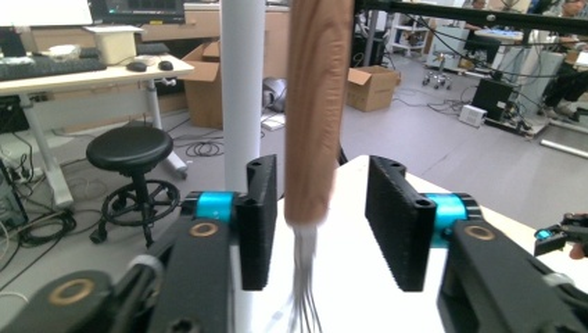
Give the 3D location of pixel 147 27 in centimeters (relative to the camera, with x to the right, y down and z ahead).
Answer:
(-106.1, -101.1, 216.4)

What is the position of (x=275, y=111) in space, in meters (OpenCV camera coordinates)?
(-0.177, -0.510, 2.801)

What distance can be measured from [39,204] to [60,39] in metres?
0.903

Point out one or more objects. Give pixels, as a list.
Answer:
- wooden handle (319, 104)

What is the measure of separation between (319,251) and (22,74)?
55.83 inches

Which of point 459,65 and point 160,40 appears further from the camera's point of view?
point 459,65

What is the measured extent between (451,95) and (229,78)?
15.027ft

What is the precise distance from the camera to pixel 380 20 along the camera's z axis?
4.310 metres

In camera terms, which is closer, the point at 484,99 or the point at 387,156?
the point at 387,156

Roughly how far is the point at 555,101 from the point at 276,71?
3.242 meters

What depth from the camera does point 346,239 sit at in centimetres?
54.3

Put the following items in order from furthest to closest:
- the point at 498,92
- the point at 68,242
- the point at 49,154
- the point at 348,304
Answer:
the point at 498,92 > the point at 49,154 > the point at 68,242 > the point at 348,304

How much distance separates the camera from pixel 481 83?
3.064 m

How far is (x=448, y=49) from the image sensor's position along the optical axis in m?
4.675

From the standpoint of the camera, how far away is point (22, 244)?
127.3 centimetres

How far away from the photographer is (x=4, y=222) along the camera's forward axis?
4.266 ft

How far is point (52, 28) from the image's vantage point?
4.735ft

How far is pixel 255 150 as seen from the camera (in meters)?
0.160
